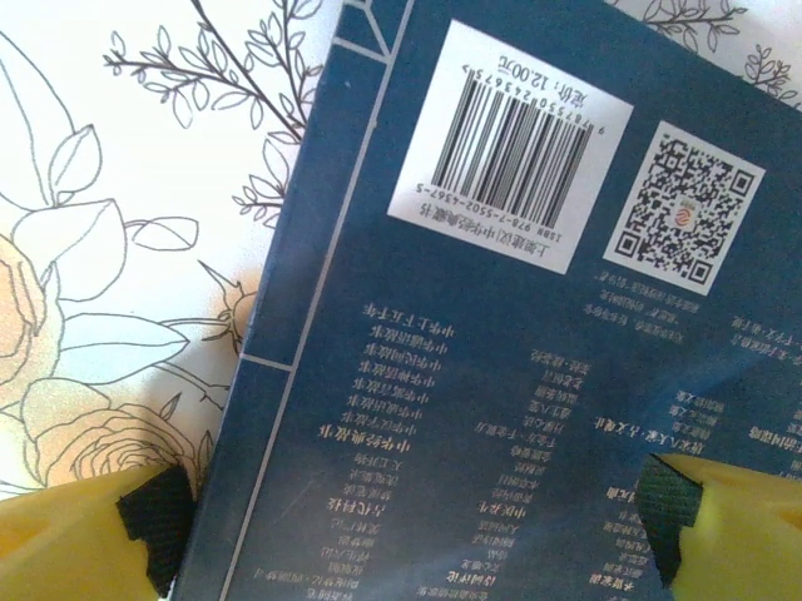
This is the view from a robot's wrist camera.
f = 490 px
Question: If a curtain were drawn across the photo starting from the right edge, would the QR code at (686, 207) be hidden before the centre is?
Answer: Yes

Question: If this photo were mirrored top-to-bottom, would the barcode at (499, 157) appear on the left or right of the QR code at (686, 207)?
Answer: Left

